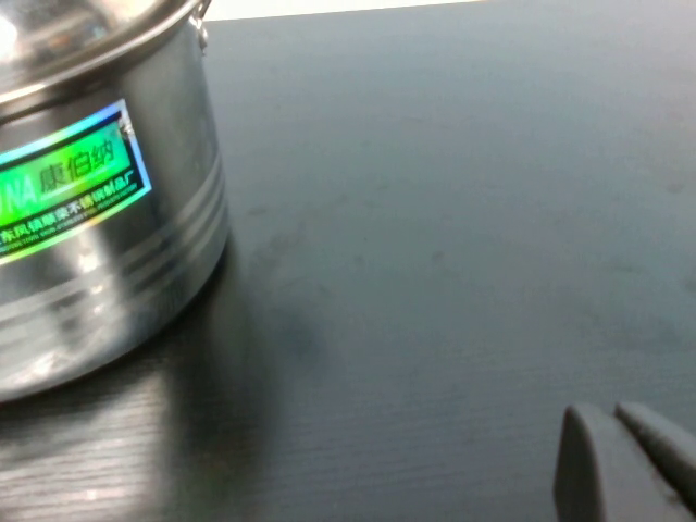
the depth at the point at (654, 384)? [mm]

272 mm.

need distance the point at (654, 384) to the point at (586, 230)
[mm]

98 mm.

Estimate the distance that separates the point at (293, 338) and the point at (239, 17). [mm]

365 mm.

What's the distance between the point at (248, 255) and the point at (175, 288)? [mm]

56 mm.

